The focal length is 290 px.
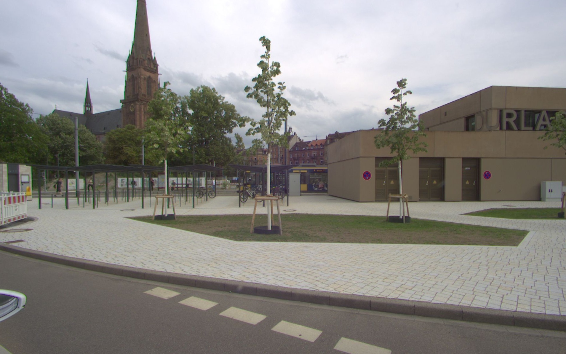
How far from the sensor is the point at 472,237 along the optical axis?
8560 millimetres

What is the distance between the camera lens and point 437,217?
13.3 metres

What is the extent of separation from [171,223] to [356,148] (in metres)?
13.0

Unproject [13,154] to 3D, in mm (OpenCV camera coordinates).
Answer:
(-52369, -4189, 56568)

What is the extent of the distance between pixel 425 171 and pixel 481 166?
3.78 meters

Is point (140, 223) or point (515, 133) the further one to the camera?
point (515, 133)

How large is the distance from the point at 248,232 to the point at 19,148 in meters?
69.7

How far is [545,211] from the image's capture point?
15.4 m

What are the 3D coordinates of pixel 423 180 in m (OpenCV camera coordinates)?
(9.44, 0.25, 19.56)

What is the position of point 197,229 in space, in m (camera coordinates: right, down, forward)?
(-2.84, 1.68, 9.57)

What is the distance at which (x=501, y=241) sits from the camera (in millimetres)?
7898

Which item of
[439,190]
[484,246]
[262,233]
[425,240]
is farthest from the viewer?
[439,190]

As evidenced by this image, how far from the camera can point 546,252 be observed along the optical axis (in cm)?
644

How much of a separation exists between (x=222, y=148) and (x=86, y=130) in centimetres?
3811

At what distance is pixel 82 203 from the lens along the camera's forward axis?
20090mm

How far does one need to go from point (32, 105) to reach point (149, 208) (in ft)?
209

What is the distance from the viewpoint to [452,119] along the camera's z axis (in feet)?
77.8

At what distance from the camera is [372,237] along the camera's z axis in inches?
335

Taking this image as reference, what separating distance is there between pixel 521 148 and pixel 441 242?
17435mm

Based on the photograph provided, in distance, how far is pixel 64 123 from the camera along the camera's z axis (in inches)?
2640

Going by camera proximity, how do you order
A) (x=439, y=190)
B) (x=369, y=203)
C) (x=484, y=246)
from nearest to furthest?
(x=484, y=246)
(x=369, y=203)
(x=439, y=190)

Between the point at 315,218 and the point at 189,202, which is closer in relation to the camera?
the point at 315,218

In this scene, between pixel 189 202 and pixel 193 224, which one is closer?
pixel 193 224
